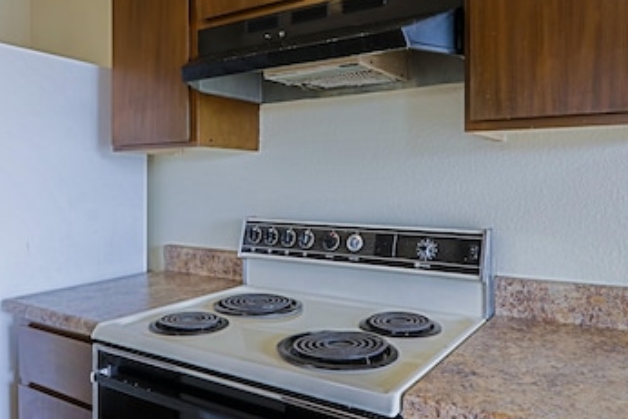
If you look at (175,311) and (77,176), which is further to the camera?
(77,176)

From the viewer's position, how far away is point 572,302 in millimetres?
1443

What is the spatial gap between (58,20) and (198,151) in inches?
46.0

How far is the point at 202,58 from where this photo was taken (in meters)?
1.65

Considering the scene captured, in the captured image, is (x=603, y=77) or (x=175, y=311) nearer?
(x=603, y=77)

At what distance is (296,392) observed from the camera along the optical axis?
1.11 meters

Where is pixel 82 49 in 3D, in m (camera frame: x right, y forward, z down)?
(-1.07, 2.50, -0.74)

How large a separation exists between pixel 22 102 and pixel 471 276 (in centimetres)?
145

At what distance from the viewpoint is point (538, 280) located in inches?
58.7

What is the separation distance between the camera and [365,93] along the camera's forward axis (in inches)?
68.2

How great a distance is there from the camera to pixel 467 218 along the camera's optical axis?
5.19 ft

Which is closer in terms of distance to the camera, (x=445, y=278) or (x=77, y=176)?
(x=445, y=278)

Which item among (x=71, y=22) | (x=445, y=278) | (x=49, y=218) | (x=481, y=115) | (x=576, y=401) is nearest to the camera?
(x=576, y=401)

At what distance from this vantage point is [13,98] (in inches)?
66.8

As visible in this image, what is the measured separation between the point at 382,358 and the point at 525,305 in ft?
1.70

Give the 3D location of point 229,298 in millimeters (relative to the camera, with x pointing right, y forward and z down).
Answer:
(-265, 1735, 273)

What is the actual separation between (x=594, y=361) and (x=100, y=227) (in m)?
1.60

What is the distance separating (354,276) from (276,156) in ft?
1.63

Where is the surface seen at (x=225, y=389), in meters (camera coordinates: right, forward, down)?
(-0.19, 1.20, 0.38)

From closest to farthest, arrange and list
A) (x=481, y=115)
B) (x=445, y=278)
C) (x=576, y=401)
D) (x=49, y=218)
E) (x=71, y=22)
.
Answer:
1. (x=576, y=401)
2. (x=481, y=115)
3. (x=445, y=278)
4. (x=49, y=218)
5. (x=71, y=22)

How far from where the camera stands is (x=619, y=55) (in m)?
1.13

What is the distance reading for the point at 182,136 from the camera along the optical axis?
175 centimetres

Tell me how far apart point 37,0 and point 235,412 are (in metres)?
2.47
